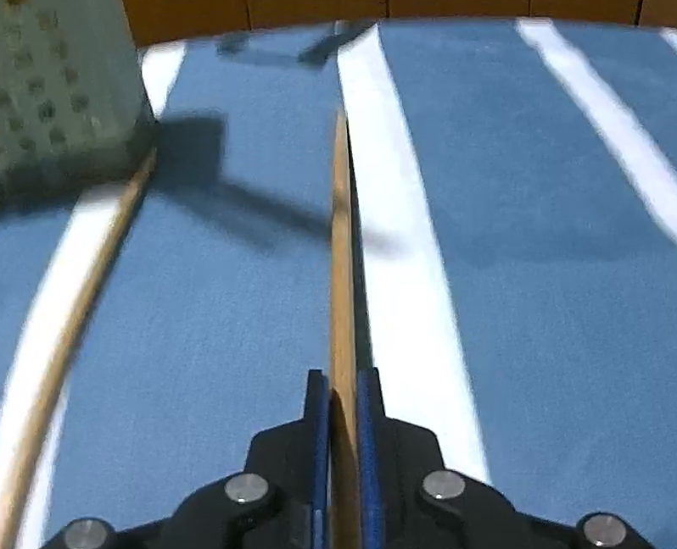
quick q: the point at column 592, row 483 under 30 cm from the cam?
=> Yes.
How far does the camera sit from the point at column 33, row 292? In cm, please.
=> 19.4 cm.
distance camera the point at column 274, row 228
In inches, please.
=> 8.2 in.
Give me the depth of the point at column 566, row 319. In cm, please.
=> 16.7 cm.
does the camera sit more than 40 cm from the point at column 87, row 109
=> No.
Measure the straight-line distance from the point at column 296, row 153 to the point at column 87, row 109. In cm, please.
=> 10.0 cm.
